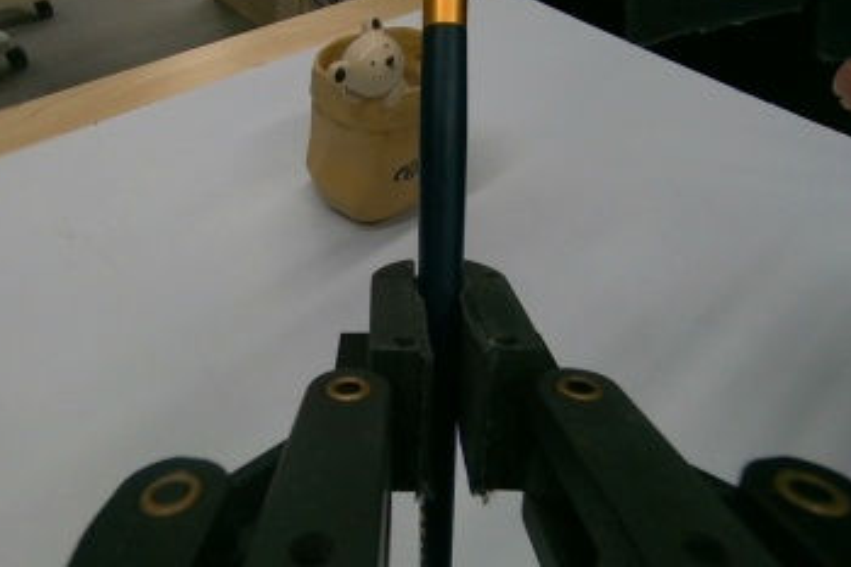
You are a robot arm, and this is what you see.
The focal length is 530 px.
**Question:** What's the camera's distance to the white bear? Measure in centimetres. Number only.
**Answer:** 22.3

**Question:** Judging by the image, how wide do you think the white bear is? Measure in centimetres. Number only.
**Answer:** 3.1

